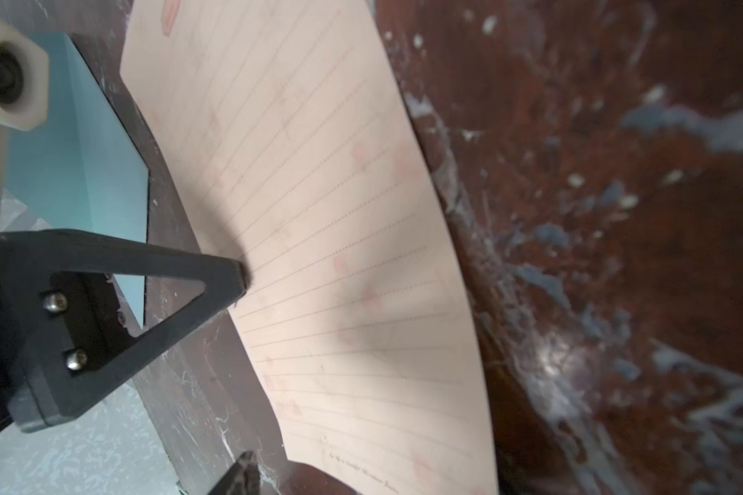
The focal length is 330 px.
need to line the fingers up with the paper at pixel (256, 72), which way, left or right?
Left.
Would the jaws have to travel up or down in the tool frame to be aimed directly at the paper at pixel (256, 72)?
Up.
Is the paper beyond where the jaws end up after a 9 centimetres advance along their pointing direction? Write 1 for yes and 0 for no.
0
